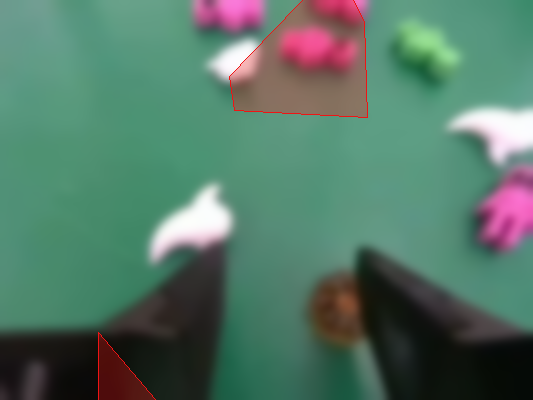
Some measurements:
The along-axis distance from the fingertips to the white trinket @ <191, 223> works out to 2.4 cm.
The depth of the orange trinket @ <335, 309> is 12.2 cm.
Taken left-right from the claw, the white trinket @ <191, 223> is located 3.5 cm left.
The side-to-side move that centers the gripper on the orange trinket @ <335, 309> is 1.5 cm right.
